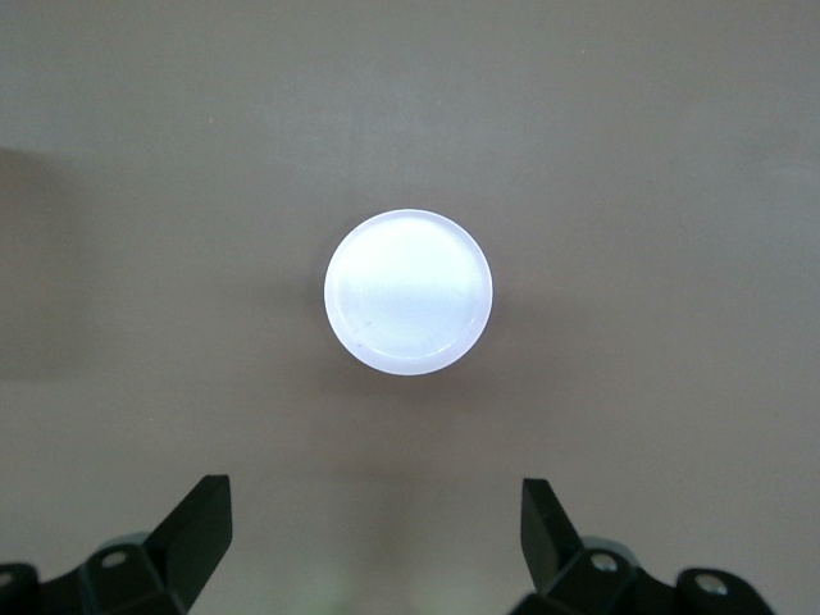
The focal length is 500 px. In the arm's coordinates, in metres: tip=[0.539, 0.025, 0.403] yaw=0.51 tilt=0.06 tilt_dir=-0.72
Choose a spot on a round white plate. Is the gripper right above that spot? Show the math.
Round white plate: pixel (408, 282)
Going straight down, the gripper lands at: (392, 299)
Gap right in the picture ≈ 0.018 m
Gap up in the picture ≈ 0.018 m
Picture right, in the arm's axes = (cos(yaw), sin(yaw)) = (cos(0.51), sin(0.51)) = (0.873, 0.488)
Picture up, in the arm's axes = (-sin(yaw), cos(yaw)) = (-0.488, 0.873)
Move = gap right * picture right + gap up * picture up = 0.018 * (0.873, 0.488) + 0.018 * (-0.488, 0.873) = (0.007, 0.024) m
New position = tip + move = (0.539, 0.025) + (0.007, 0.024) = (0.546, 0.049) m
Distance to move = sqrt(0.007^2 + 0.024^2) = 0.025 m
Lined up (within 0.02 m)? 0.025 >= 0.02, so no
